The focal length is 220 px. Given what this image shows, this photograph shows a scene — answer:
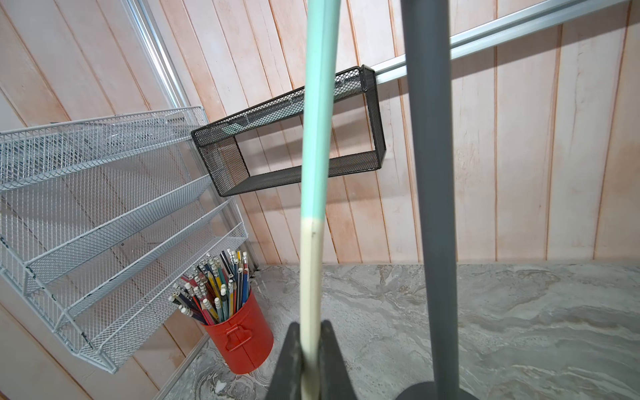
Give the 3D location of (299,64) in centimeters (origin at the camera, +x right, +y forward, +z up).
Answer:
(-2.9, 43.6, 25.6)

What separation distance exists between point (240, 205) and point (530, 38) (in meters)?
0.652

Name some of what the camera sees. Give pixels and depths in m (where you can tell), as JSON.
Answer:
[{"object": "dark grey utensil rack", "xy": [433, 173], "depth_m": 0.083}, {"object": "cream skimmer", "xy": [313, 166]}]

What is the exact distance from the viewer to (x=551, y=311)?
33.0cm

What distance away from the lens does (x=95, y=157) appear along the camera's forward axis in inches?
14.00

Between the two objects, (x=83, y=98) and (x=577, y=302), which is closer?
(x=577, y=302)

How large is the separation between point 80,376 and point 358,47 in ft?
2.219

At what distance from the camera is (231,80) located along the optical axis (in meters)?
0.494

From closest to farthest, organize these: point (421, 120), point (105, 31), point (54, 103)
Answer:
point (421, 120)
point (54, 103)
point (105, 31)

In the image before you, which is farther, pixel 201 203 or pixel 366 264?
pixel 201 203

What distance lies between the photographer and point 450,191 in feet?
0.282

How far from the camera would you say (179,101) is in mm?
521

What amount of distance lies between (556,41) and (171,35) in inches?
26.94

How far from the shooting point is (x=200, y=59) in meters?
0.493

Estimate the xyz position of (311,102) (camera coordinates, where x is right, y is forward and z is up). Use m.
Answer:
(-0.001, 0.054, 0.023)

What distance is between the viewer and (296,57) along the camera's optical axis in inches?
17.03

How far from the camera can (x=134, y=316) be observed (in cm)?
31.6

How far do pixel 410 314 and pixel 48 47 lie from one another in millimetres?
756
